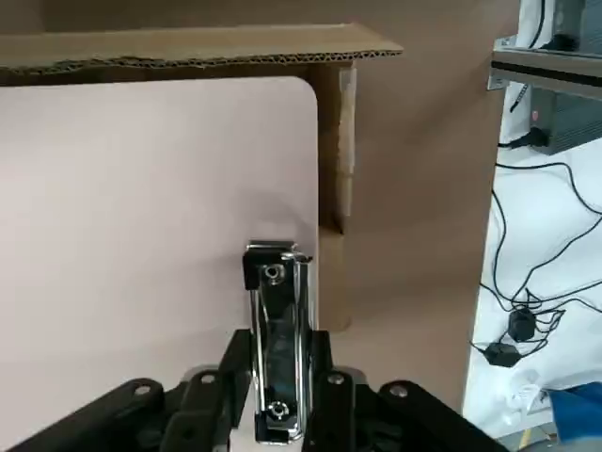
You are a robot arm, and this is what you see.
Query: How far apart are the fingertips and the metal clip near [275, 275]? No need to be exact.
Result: 3 centimeters
